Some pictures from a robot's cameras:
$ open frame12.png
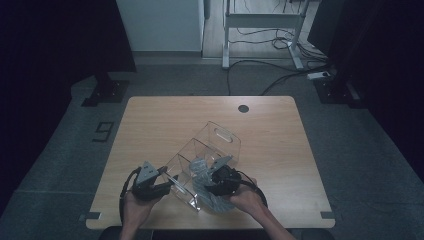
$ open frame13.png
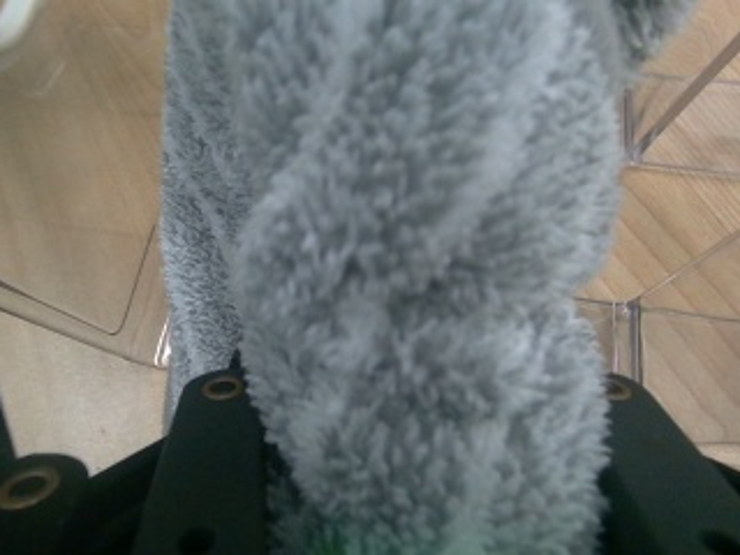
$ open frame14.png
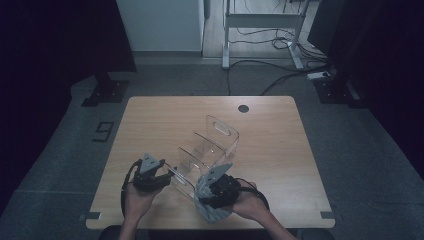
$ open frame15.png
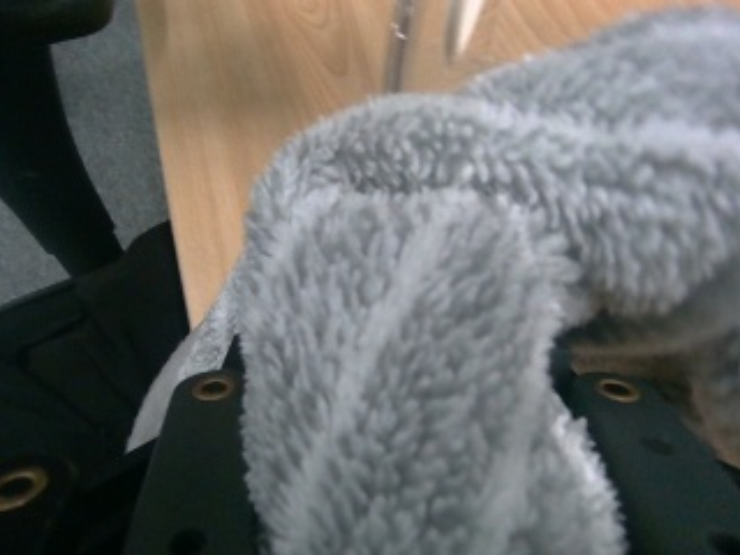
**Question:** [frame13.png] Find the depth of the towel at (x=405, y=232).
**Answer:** Looks like 2.4 in.

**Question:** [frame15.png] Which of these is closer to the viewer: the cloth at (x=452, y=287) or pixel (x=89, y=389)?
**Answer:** Looks like the cloth at (x=452, y=287).

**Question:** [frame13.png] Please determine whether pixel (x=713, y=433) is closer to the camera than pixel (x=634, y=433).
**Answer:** Nope

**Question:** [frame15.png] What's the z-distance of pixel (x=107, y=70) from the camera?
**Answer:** About 43.0 in from the camera.

